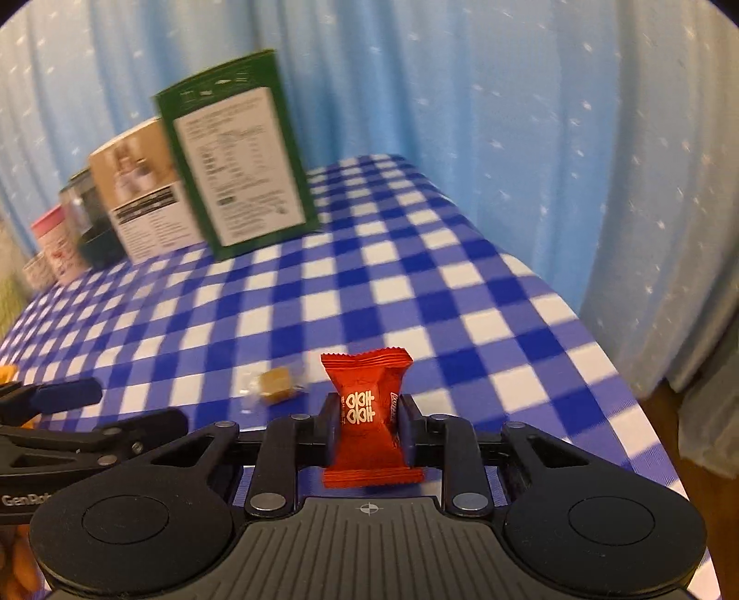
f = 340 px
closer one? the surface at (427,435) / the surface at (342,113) The surface at (427,435).
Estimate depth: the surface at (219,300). About 0.303 meters.
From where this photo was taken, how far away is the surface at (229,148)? About 0.288 meters.
